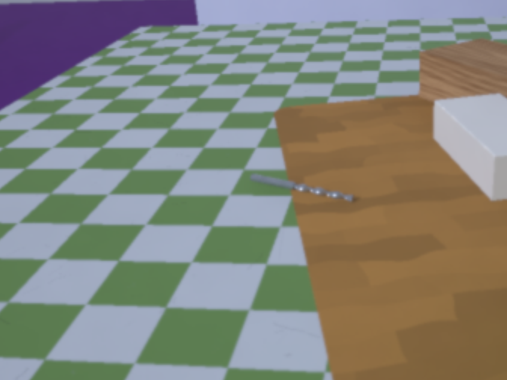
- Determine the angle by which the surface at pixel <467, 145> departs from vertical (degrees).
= 0
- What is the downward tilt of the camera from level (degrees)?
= 25
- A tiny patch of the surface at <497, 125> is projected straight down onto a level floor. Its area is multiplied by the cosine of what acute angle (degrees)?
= 0
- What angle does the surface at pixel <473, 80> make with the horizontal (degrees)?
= 90
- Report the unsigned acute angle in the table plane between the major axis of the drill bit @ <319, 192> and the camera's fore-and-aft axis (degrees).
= 51
